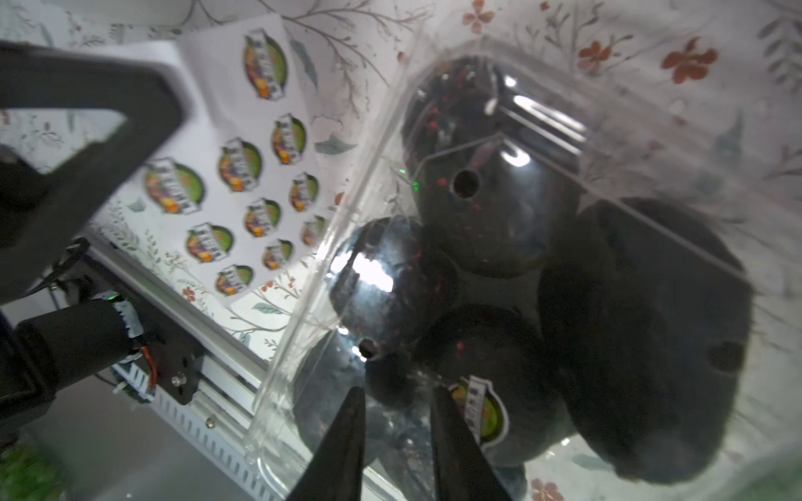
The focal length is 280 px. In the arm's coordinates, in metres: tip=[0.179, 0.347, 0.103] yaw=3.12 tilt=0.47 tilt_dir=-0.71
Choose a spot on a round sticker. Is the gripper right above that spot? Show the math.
Round sticker: at (482, 414)
Where the gripper would land: (450, 308)
Error right in the picture ≈ 0.026 m
Error up in the picture ≈ -0.006 m
Picture right, in the arm's axes = (cos(yaw), sin(yaw)) = (cos(3.12), sin(3.12)) = (-1.000, 0.022)
Picture up, in the arm's axes = (-sin(yaw), cos(yaw)) = (-0.022, -1.000)
Move = error right · picture right + error up · picture up = 0.026 · (-1.000, 0.022) + (-0.006) · (-0.022, -1.000) = (-0.026, 0.007) m
New position = tip + move = (0.179, 0.347) + (-0.026, 0.007) = (0.153, 0.354) m
Distance to move = √((-0.026)² + 0.007²) = 0.027 m
Lined up (within 0.02 m)? 0.027 ≥ 0.02, so no
